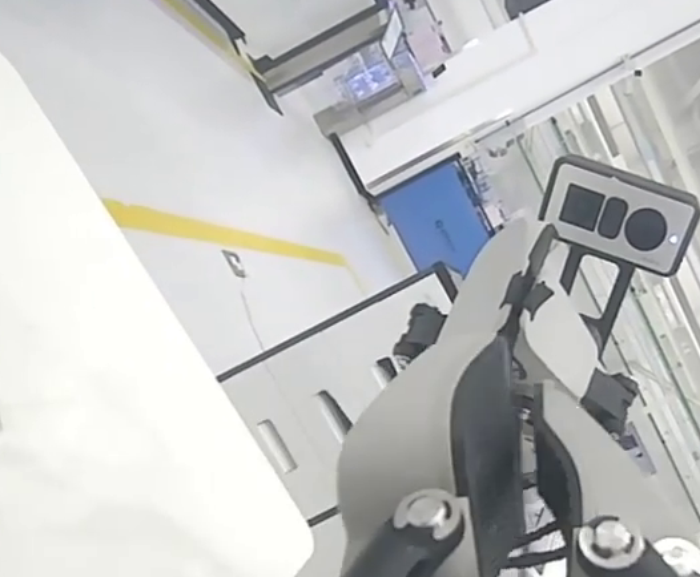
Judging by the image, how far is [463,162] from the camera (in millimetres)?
5036

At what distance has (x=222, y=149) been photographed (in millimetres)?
3199

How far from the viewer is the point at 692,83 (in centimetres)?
429.7

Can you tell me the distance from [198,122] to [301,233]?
0.722 metres

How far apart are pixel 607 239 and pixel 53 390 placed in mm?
426

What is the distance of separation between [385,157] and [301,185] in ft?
2.290

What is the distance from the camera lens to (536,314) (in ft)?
0.510

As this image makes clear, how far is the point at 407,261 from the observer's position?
5.092 metres

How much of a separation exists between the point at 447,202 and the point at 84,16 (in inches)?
112.07

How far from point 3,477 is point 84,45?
240.3cm

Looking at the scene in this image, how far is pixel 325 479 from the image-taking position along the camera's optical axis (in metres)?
1.238

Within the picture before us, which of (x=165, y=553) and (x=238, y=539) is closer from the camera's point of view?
(x=165, y=553)

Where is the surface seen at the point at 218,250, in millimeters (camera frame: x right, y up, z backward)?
(-475, 127, -2612)

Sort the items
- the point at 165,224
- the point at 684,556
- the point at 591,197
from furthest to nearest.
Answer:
the point at 165,224, the point at 591,197, the point at 684,556

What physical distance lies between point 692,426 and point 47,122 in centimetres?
521.8

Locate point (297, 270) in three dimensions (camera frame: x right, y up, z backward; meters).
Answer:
(-0.235, 0.073, -3.233)

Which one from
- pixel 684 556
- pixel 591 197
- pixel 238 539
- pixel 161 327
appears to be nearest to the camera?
pixel 684 556

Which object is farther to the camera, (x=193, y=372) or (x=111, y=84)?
(x=111, y=84)

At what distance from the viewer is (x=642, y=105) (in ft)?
15.176

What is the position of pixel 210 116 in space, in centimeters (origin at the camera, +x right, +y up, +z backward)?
(-60.8, 79.3, -332.8)

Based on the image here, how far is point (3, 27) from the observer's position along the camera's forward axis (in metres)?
2.170

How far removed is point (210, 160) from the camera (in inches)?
119.43

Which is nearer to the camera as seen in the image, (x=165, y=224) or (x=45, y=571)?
(x=45, y=571)
